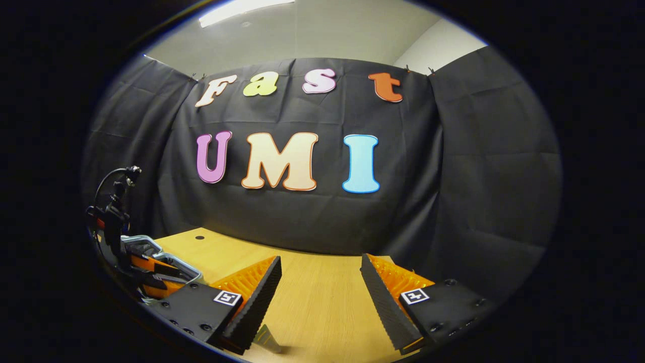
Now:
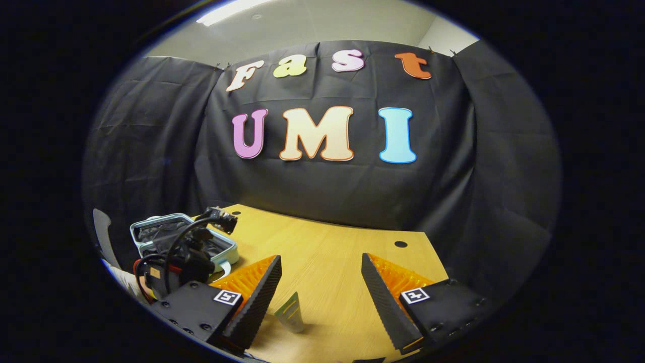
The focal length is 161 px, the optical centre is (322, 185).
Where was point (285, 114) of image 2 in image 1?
[249, 138]
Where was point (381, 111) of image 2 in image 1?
[346, 138]
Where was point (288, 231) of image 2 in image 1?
[252, 261]
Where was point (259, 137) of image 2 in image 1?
[222, 162]
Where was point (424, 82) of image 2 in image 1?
[394, 105]
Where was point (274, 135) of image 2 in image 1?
[237, 161]
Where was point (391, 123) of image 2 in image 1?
[356, 152]
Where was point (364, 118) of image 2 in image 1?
[329, 146]
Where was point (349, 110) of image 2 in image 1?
[315, 137]
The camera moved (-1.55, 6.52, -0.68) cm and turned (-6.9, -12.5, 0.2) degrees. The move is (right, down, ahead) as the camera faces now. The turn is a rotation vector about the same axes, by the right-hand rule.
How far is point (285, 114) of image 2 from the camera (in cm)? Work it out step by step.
Same point in image 1: (249, 138)
Lens distortion: too large to triangulate
Estimated depth ≈ 77.3 cm
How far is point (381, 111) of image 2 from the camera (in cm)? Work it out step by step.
Same point in image 1: (346, 138)
Lens distortion: too large to triangulate
Estimated depth ≈ 67.0 cm
